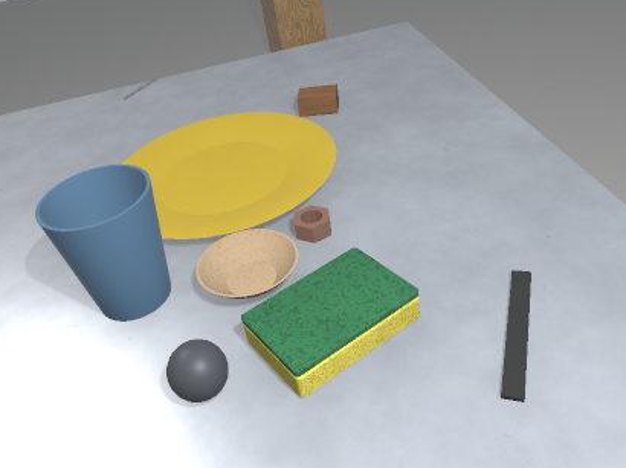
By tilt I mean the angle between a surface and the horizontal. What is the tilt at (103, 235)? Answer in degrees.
about 83°
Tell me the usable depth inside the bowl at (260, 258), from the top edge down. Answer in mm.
about 20mm
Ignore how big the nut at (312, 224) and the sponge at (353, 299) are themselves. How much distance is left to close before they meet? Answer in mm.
about 58mm
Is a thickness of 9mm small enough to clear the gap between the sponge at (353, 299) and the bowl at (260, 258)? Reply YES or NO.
YES
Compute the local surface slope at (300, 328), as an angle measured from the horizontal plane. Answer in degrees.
about 0°
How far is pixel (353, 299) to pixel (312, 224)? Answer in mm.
about 117mm
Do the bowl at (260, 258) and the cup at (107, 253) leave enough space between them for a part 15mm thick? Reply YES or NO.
YES
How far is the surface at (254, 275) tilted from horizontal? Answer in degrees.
about 0°
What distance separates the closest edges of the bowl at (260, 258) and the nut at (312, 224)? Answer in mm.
about 20mm
